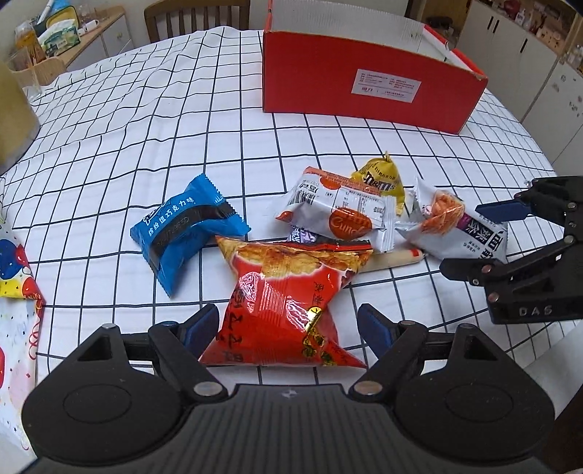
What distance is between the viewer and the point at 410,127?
0.308 metres

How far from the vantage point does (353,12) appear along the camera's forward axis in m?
0.319

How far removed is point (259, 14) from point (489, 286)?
1.253 meters

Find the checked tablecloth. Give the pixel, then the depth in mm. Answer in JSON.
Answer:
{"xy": [153, 120], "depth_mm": 286}

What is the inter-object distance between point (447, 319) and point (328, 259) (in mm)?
132

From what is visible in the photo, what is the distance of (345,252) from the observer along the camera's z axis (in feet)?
0.516

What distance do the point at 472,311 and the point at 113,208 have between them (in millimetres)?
347

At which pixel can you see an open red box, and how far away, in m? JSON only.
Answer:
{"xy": [364, 87], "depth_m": 0.262}

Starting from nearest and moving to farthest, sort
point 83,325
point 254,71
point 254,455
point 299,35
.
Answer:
point 254,455 → point 83,325 → point 299,35 → point 254,71

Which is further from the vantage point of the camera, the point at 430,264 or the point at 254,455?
the point at 430,264

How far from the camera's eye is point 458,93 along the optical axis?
0.813 ft

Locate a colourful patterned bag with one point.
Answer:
(14, 277)

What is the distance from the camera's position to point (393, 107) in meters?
0.286

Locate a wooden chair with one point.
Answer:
[197, 5]

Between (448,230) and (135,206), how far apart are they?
272 millimetres

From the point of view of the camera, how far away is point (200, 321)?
0.109 metres

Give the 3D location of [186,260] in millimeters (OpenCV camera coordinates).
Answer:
(-76, 13, 197)

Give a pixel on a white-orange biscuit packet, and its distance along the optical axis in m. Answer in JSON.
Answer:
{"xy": [339, 209], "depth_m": 0.189}

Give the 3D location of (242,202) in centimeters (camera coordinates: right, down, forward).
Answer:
(-3.9, -3.5, 23.5)

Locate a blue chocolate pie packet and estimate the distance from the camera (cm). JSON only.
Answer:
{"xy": [186, 226], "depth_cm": 17.7}

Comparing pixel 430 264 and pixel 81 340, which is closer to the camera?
pixel 81 340

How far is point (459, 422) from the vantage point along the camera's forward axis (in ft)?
0.132

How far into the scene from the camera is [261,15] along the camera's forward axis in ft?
2.820
